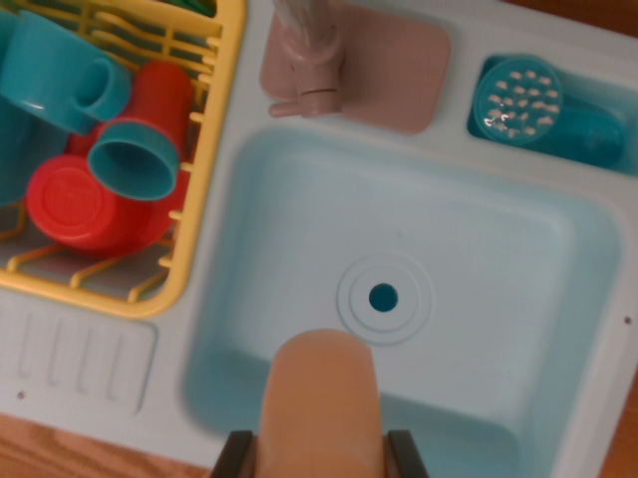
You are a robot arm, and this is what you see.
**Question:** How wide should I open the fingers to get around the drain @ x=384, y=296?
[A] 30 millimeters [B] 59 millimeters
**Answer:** B

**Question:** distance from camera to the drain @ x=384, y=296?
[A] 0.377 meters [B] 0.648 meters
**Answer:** A

